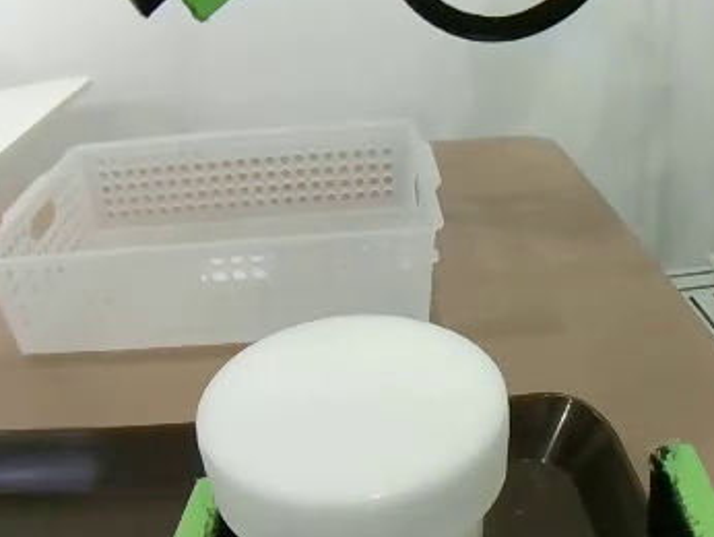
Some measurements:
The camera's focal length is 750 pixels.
depth of the point at <611, 58>
Measure in cm. Don't use digits.
One hundred thirty-six centimetres.

distance from camera to the point at <182, 224>? Measure in cm. Don't use digits.
Sixty-one centimetres.

Distance between the point at <450, 77> and the point at <73, 521> please
Measure in cm. Don't use digits.
One hundred eighteen centimetres.

Which is farther away in this picture, the point at <450, 77> or the point at <73, 521>?
The point at <450, 77>.

I'd like the distance from the camera to the point at <698, 348>. Measure in cm. Don't use digits.
Forty centimetres.

how far away is the point at <570, 172> from the camera in this shot
Measure in cm. Don't use digits.
Sixty-five centimetres.

